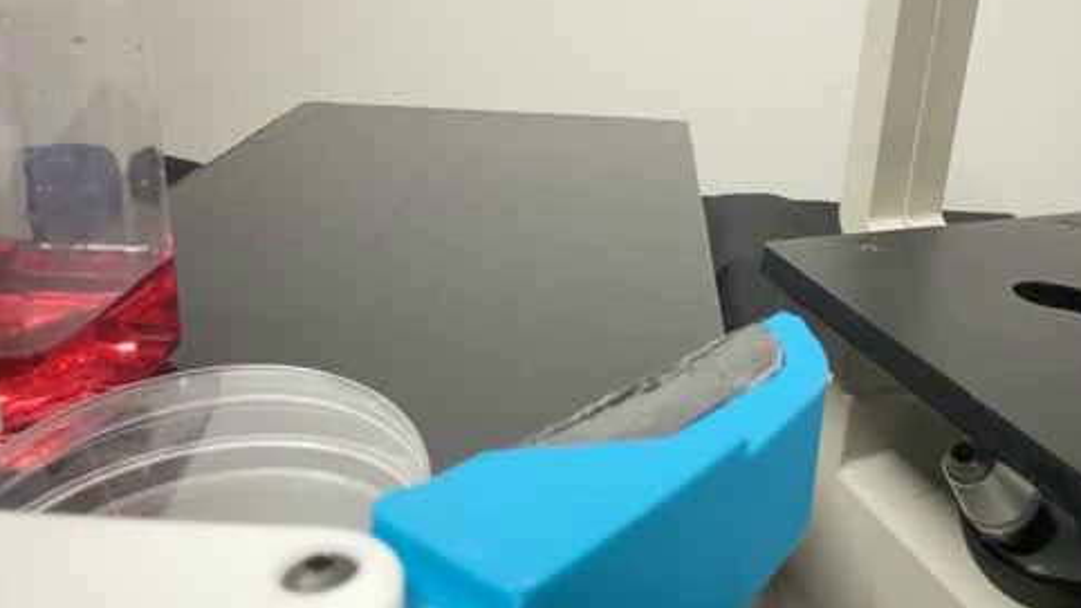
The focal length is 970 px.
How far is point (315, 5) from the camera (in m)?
1.042
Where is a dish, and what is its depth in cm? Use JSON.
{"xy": [189, 447], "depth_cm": 22.8}
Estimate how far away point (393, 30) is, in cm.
104.7
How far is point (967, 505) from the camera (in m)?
0.303
